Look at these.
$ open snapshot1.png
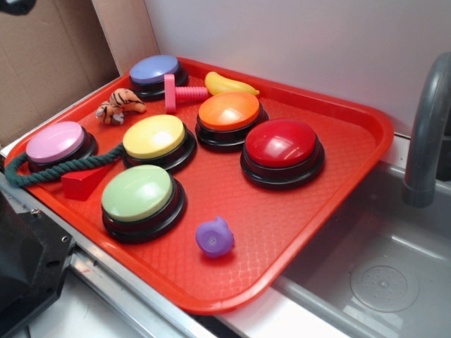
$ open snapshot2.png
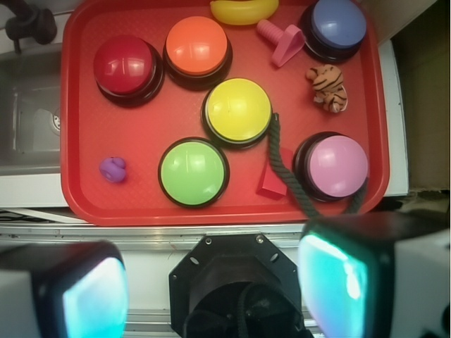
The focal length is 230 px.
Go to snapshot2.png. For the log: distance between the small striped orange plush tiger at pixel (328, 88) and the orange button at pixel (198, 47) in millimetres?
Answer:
159 millimeters.
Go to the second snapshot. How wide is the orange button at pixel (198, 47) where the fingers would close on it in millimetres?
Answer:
77 millimeters.
